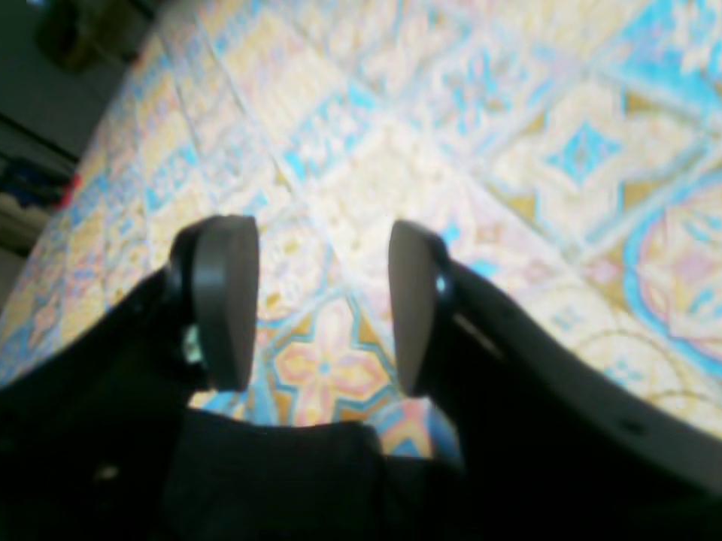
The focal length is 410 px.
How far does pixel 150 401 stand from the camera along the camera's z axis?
71 mm

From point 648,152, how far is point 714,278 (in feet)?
0.219

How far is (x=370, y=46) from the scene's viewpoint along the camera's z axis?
0.365 metres

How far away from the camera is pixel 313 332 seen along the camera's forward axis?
0.264 metres

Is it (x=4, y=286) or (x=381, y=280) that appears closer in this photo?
(x=381, y=280)

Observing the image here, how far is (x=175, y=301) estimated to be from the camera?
0.254ft

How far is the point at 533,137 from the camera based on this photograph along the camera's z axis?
9.52 inches

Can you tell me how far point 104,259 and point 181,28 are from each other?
48.8 centimetres

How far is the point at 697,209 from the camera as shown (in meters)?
0.186

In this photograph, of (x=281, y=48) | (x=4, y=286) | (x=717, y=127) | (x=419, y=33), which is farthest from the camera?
(x=4, y=286)

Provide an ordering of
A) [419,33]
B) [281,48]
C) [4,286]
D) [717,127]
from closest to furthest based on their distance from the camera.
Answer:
[717,127] → [419,33] → [281,48] → [4,286]

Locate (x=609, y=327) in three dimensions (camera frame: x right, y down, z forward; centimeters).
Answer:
(10.2, 2.4, 18.4)

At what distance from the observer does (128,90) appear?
741 millimetres

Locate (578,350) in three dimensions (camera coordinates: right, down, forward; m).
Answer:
(0.091, 0.034, 0.185)

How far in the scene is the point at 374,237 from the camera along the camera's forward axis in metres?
0.271

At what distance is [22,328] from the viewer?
55.1cm

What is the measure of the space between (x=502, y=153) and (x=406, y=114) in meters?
0.087

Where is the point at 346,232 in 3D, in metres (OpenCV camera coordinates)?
(-0.011, -0.026, 0.286)

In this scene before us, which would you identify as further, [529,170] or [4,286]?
[4,286]

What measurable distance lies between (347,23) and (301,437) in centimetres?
37.8

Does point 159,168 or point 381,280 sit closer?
point 381,280

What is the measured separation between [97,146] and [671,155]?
823 mm

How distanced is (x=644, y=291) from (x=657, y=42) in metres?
0.138
